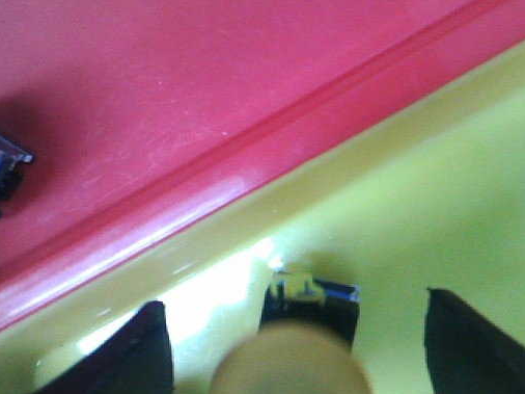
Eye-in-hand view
After exchanging the two side halves of this picture, would the right half contain the part of the yellow tray at pixel <486, 193>?
no
When the red tray at pixel <163, 84> is dragged toward the photo's centre, which side of it leads, right or left?
right
If the robot was trying to centre the red tray at pixel <163, 84>, did its aim overshoot to the right?
yes
